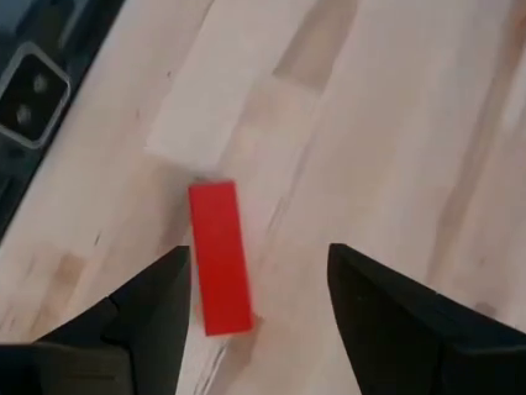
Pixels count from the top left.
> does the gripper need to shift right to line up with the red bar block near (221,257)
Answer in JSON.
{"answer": false}
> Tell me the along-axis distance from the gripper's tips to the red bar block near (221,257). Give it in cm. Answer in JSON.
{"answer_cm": 8.4}
